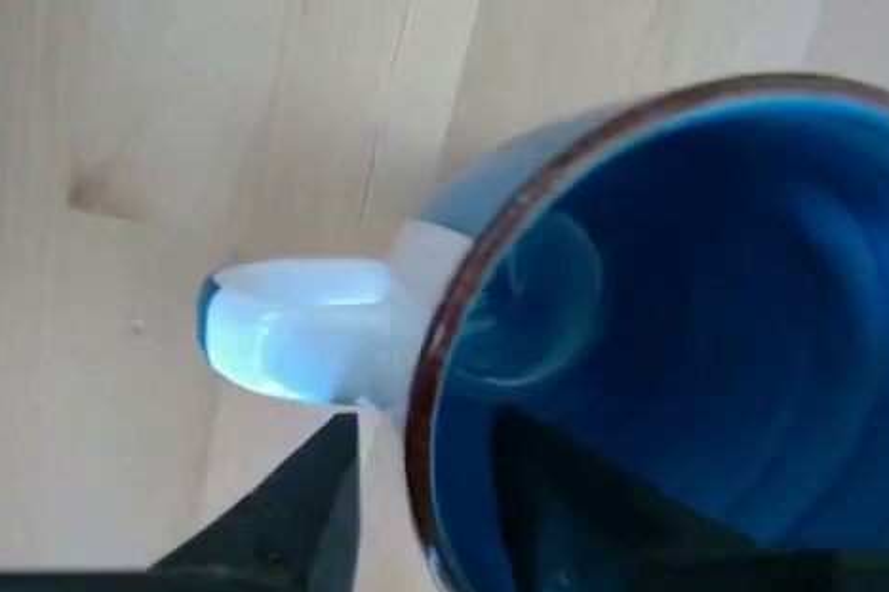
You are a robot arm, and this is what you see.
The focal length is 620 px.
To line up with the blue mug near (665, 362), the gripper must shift right.
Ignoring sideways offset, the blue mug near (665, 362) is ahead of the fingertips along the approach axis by 3 cm.
